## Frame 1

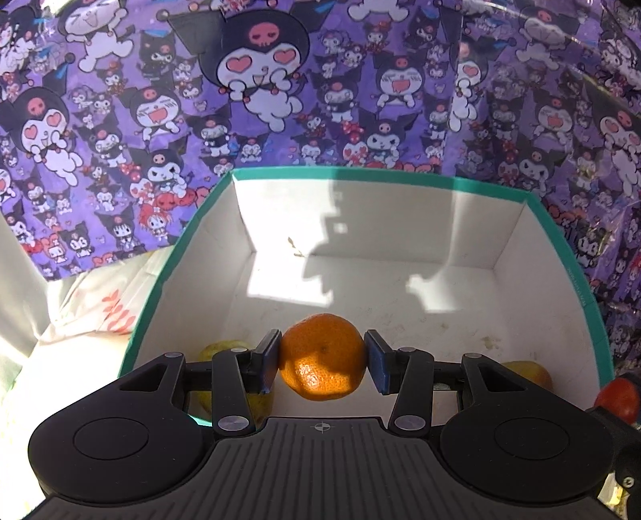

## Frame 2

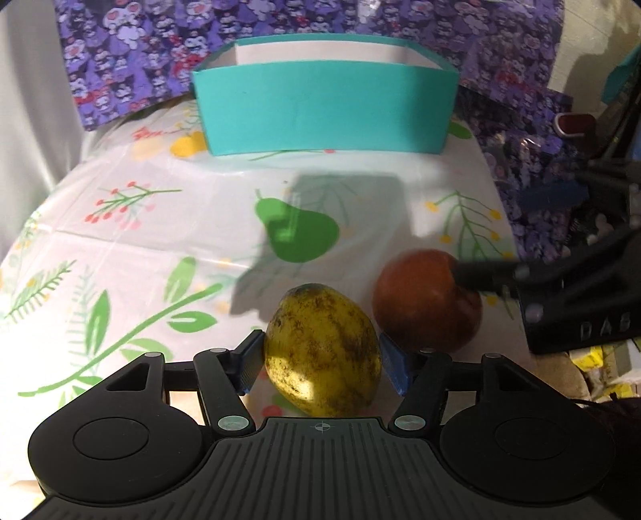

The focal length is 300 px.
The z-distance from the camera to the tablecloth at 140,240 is 9.7 in.
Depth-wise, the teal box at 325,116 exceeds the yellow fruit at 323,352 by 7.0 in.
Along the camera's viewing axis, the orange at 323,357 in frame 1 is 4.8 in out.
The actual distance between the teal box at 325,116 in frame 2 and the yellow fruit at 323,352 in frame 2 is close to 10.4 in.
